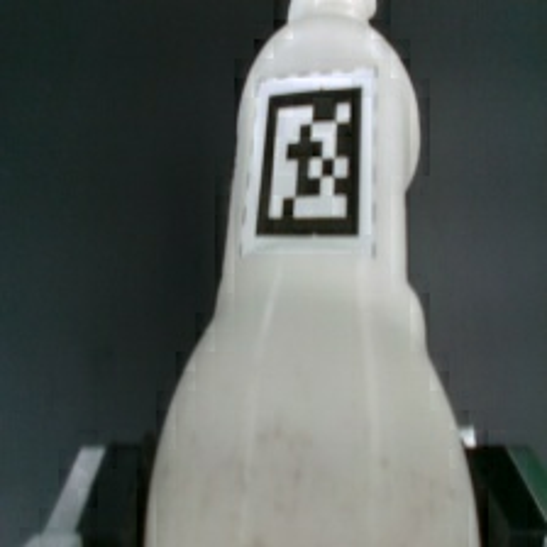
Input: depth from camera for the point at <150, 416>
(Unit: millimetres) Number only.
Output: 167
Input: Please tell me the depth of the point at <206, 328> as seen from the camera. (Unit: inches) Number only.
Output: 6.9
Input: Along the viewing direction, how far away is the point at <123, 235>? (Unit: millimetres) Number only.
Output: 175
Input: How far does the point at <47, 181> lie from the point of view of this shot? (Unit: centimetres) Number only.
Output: 17.4
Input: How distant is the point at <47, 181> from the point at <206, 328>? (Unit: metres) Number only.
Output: 0.080
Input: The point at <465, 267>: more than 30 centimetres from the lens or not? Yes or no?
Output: no
